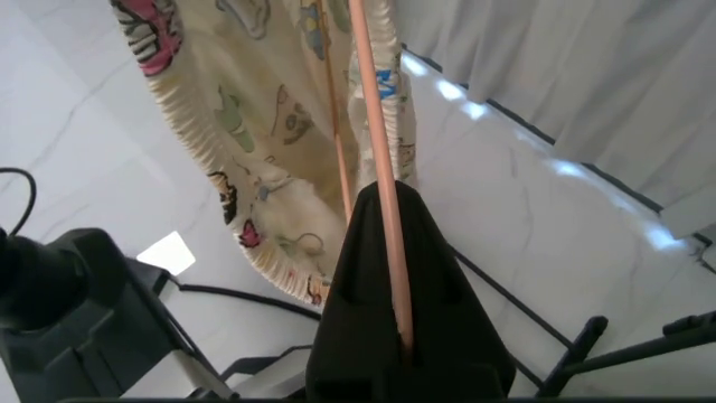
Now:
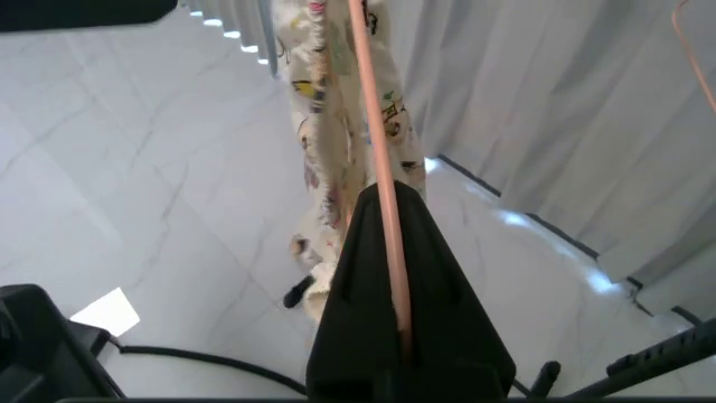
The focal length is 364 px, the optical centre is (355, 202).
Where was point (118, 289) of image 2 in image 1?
[174, 232]
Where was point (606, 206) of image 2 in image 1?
[678, 156]
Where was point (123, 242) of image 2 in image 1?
[175, 189]
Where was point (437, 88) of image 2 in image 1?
[490, 25]
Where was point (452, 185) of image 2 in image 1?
[501, 132]
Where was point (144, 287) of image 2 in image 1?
[197, 231]
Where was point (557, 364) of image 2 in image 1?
[604, 319]
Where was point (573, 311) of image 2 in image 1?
[626, 267]
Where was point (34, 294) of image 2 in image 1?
[99, 238]
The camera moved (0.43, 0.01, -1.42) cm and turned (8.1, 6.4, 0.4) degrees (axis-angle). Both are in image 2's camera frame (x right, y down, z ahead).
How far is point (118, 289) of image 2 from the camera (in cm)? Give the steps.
Match in image 1: (174, 232)
Lens distortion: small
Corrected for the turn = (174, 232) rotated by (-8.1, -6.4, -0.4) degrees = (115, 290)
Disparity in x = 115 - 118 = -3 px, too small to triangulate
Depth ≈ 116.3 cm
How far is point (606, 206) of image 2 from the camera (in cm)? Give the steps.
Match in image 1: (678, 156)
Lens distortion: too large to triangulate
Depth ≈ 119.8 cm
